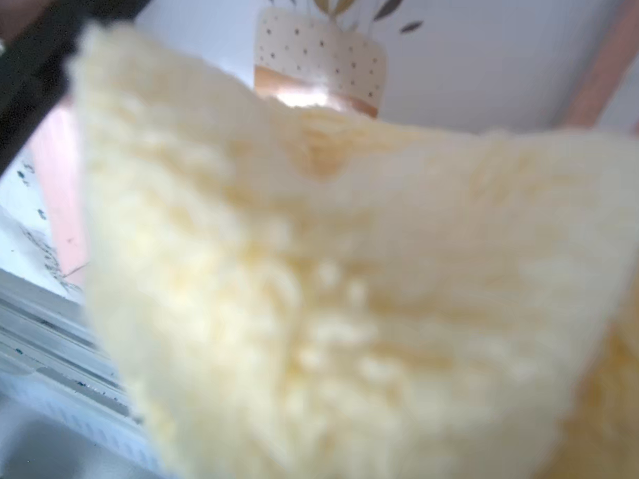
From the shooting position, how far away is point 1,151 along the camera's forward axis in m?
0.078

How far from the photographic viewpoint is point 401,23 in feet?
0.250

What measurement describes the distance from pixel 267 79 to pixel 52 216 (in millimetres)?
103

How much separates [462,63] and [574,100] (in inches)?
0.99

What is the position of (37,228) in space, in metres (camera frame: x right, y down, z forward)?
(-0.124, -0.006, 0.170)

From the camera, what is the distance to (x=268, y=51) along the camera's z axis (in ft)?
0.306

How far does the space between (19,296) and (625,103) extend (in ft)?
0.900

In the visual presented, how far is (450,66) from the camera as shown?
0.076m

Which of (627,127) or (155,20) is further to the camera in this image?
(155,20)

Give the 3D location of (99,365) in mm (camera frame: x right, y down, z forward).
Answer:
(-127, 68, 227)

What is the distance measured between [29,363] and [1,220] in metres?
0.122

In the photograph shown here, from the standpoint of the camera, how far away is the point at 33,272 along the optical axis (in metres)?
0.193

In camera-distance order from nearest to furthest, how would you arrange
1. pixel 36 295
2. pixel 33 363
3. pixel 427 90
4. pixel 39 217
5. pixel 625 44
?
1. pixel 625 44
2. pixel 427 90
3. pixel 39 217
4. pixel 36 295
5. pixel 33 363

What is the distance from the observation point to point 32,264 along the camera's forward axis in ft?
0.621

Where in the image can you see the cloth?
[383,296]

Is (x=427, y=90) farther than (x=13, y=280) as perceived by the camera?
No

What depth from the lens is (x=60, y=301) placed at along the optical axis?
0.201 metres

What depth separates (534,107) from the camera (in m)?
0.073
